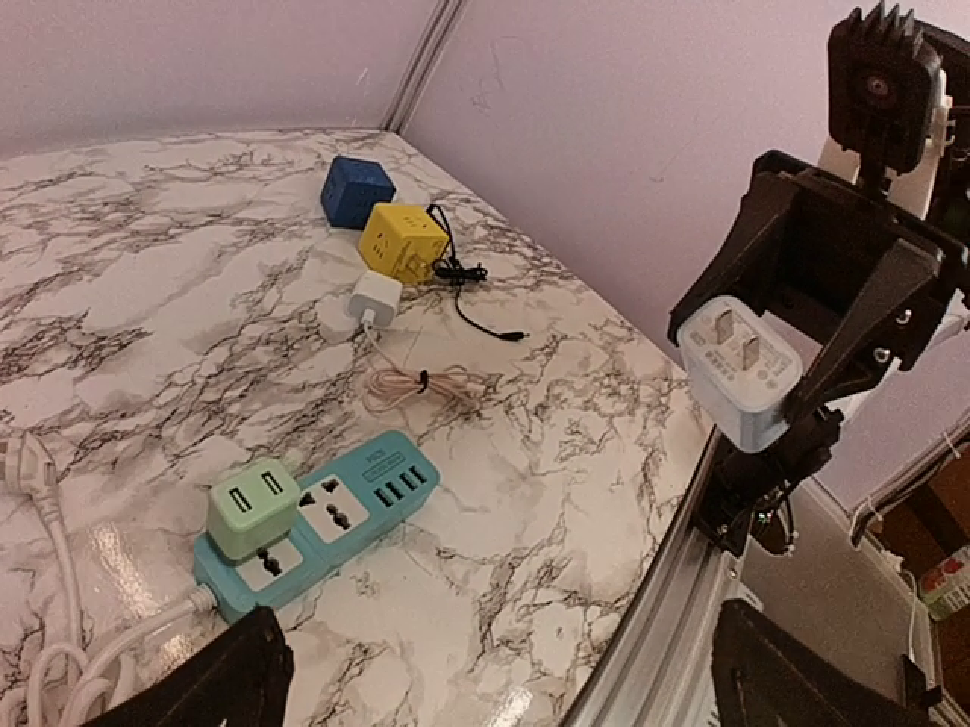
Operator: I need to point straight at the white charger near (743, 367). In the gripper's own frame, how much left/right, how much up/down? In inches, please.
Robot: 3.0 right, then 1.1 up
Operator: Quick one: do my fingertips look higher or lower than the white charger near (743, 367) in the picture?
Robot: lower
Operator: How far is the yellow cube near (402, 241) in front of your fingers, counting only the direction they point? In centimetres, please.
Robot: 40.5
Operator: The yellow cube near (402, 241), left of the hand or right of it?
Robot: left
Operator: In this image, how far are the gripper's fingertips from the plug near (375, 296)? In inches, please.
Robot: 14.4
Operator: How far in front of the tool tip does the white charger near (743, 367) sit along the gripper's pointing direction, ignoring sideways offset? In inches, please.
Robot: 2.8
